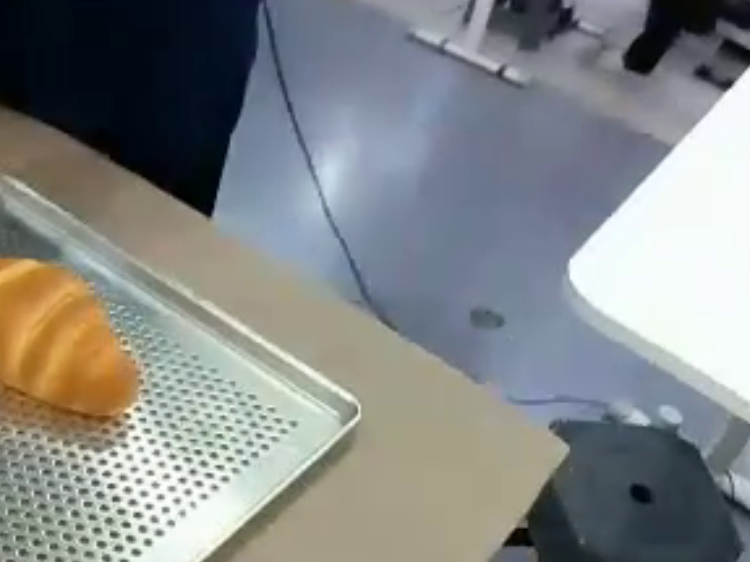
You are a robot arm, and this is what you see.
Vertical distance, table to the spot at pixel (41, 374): 2.6 centimetres
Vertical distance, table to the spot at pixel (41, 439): 0.0 centimetres
